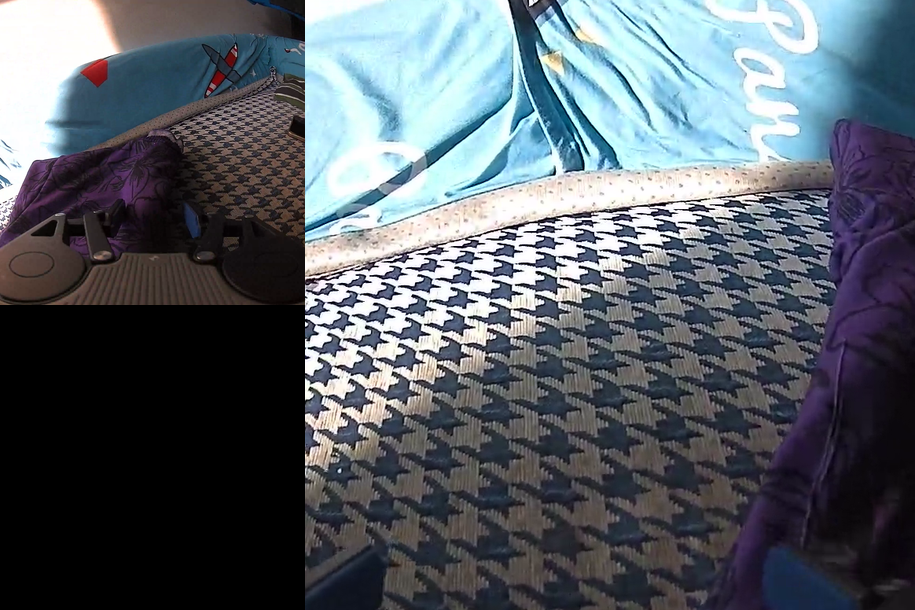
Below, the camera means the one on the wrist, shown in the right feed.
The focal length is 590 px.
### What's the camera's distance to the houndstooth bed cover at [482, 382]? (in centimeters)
27 centimeters.

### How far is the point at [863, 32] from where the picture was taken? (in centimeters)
39 centimeters.

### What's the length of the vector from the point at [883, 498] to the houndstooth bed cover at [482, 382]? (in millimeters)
181 millimeters.

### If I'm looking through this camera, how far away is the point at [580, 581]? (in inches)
7 inches.

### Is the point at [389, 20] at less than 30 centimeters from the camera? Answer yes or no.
No.

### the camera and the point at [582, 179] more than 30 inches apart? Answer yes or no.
No.

